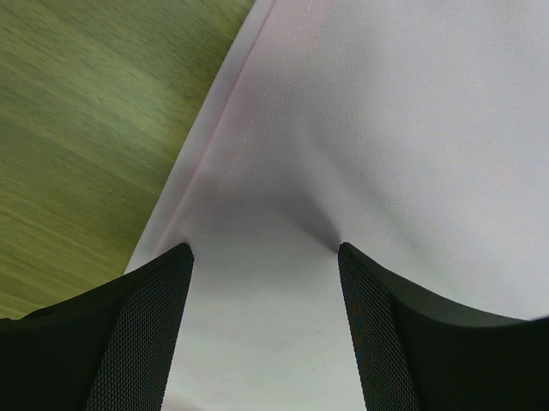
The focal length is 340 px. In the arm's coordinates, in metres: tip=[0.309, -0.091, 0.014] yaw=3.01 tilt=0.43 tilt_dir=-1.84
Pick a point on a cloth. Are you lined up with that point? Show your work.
Cloth: pixel (380, 126)
Spot straight below the gripper: (263, 243)
Error right in the picture: about 0.047 m
Error up in the picture: about 0.053 m
Picture right, in the arm's axes = (cos(yaw), sin(yaw)) = (cos(3.01), sin(3.01)) = (-0.991, 0.131)
Picture up, in the arm's axes = (-sin(yaw), cos(yaw)) = (-0.131, -0.991)
Move = error right * picture right + error up * picture up = 0.047 * (-0.991, 0.131) + 0.053 * (-0.131, -0.991) = (-0.054, -0.046) m
Goal = tip + move = (0.309, -0.091) + (-0.054, -0.046) = (0.255, -0.137) m
Distance to move = sqrt((-0.054)^2 + (-0.046)^2) = 0.071 m
Lined up (within 0.02 m)? 0.071 >= 0.02, so no
